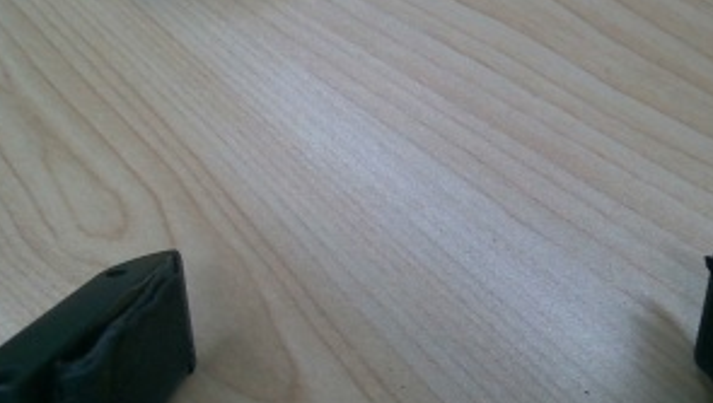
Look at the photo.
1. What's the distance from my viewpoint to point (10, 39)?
The depth is 0.14 metres.
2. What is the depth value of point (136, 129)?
It's roughly 0.12 metres from the lens.
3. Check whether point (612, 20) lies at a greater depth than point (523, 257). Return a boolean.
true
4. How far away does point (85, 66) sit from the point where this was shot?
The camera is 0.13 metres from point (85, 66).
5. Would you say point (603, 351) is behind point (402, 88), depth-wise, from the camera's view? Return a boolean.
false
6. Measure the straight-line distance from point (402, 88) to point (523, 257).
0.05 metres or so.
